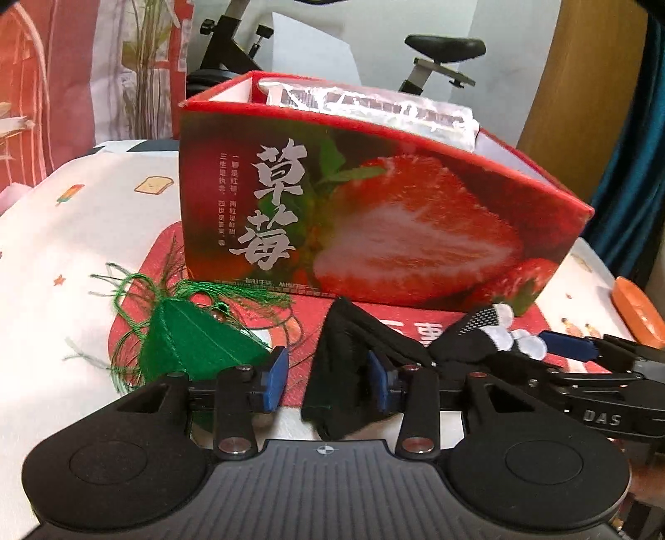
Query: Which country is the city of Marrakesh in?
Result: Marrakesh is in Morocco.
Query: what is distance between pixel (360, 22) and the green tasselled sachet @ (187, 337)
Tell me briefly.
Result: Measured in 3D, the distance from pixel (360, 22) to the green tasselled sachet @ (187, 337) is 121 cm.
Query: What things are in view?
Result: Strawberry box, green tasselled sachet, black fabric item, tablecloth, curtain, exercise bike, robot grippers
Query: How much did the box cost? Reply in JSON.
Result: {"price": null, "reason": "can't tell from the photo"}
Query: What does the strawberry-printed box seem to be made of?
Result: Printed cardboard
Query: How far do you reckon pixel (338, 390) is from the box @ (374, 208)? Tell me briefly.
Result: Pixel (338, 390) and the box @ (374, 208) are 10 cm apart.
